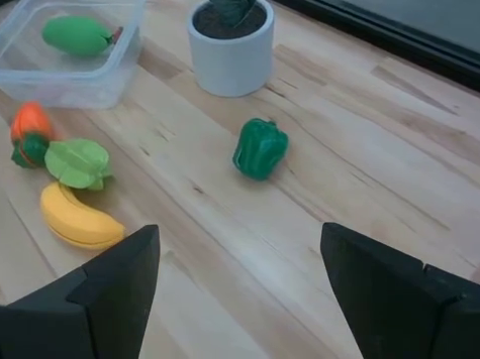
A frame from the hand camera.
the yellow banana at pixel [79, 218] left-right offset (cm): left: 12
